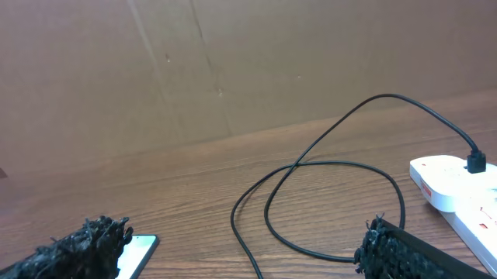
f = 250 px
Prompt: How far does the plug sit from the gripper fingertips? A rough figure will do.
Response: 28 centimetres

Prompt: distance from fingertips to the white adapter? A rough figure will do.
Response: 27 centimetres

